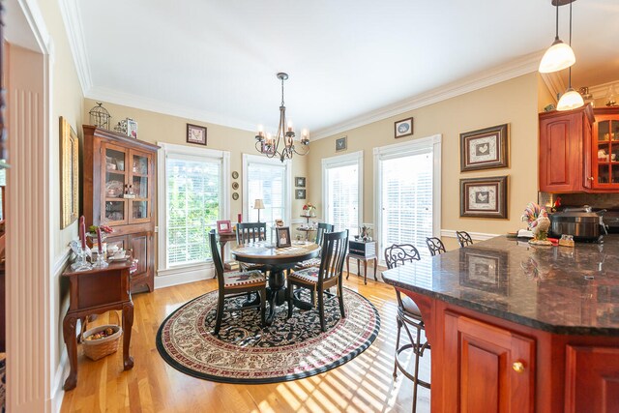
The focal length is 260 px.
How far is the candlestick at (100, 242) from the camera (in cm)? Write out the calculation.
Edges: (99, 226), (100, 254)
Actual size ≈ 23.1 cm
Apparent size = √((100 - 99)² + (254 - 226)²) = 28 px
Depth = focal length × actual size / apparent size = 260 × 23.1 / 28 = 214.5 cm
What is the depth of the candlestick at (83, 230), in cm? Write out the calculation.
Edges: (82, 215), (83, 250)
Actual size ≈ 28.6 cm
Apparent size = √((83 - 82)² + (250 - 215)²) = 35 px
Depth = focal length × actual size / apparent size = 260 × 28.6 / 35 = 212.5 cm
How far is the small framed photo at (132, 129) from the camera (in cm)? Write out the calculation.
Edges: (131, 118), (131, 137)
Actual size ≈ 26.4 cm
Apparent size = 137 - 118 = 19 px
Depth = focal length × actual size / apparent size = 260 × 26.4 / 19 = 361.3 cm
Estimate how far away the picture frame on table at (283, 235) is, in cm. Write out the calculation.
Edges: (283, 226), (283, 247)
Actual size ≈ 25.9 cm
Apparent size = 247 - 226 = 21 px
Depth = focal length × actual size / apparent size = 260 × 25.9 / 21 = 320.7 cm
